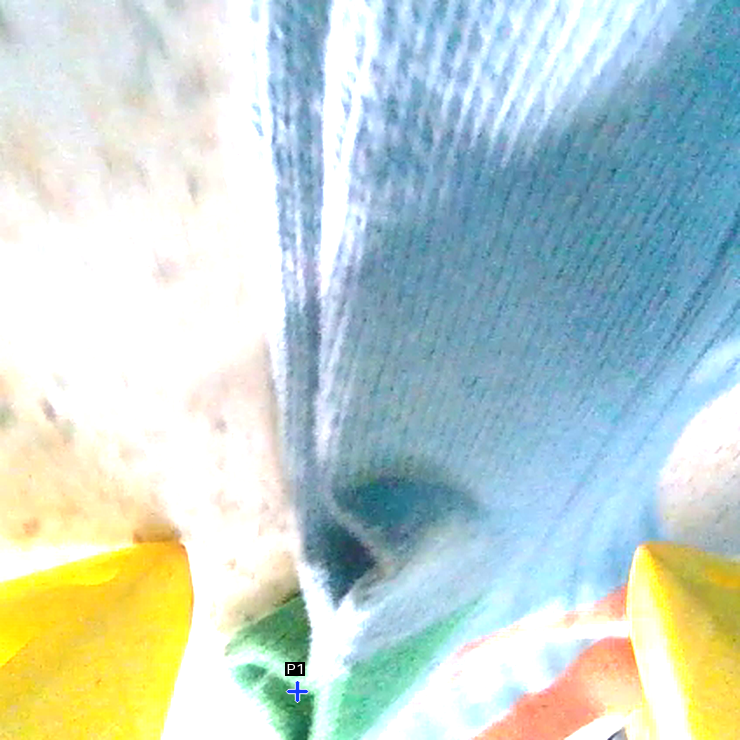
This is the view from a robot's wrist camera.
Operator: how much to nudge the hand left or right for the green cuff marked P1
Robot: left 1.9 centimetres
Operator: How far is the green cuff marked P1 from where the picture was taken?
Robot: 11.9 centimetres
